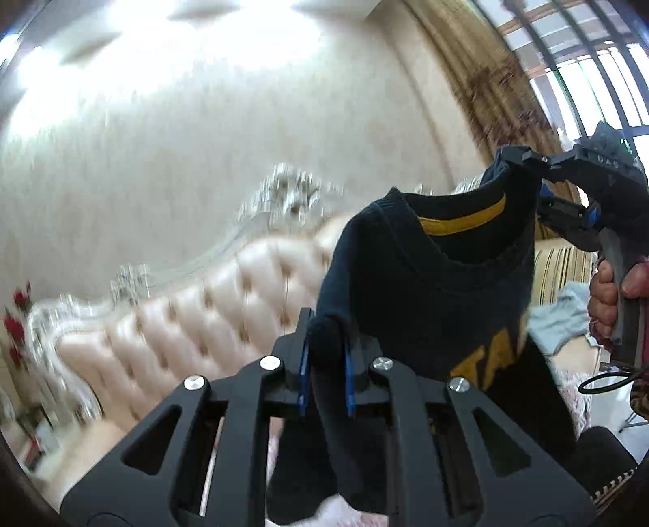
Q1. What is the true 3D distance from point x=289, y=320 to point x=325, y=88 in cm? Reply in plain English.
A1. I'd say 110.5 cm.

Q2. What is the true 3D distance from point x=379, y=125 to point x=185, y=203 in cm? Reply in plain English.
A2. I'd say 102.3 cm.

Q3. What is the true 3D distance from point x=514, y=119 to point x=389, y=232 in cm? Reply in plain English.
A3. I'd say 127.1 cm.

Q4. what is distance of point x=325, y=88 to the camera
Give it in cm. Reply in plain English.
A4. 105.5 cm or so.

Q5. Of point x=134, y=341 and point x=185, y=203, which lies nearer to the camera? Reply in plain English.
A5. The nearer one is point x=134, y=341.

Q6. From this vantage point, how far off is point x=289, y=320 in cm? Reply in plain English.
A6. The depth is 69.9 cm.

